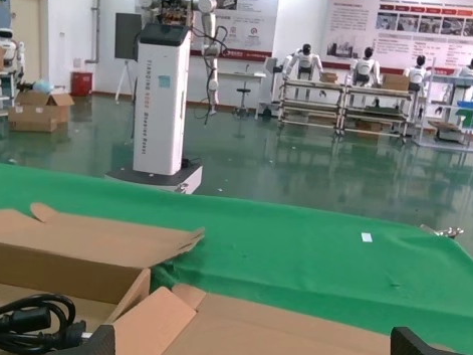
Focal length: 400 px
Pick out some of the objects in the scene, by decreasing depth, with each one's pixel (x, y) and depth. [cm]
1. red box: [81, 82]; 699.4 cm
2. metal rack: [291, 111]; 626.5 cm
3. white humanoid robot: [306, 60]; 608.5 cm
4. white humanoid robot: [365, 70]; 590.9 cm
5. brown cardboard carton: [391, 81]; 585.2 cm
6. metal rack: [384, 116]; 580.9 cm
7. brown cardboard carton: [32, 111]; 495.1 cm

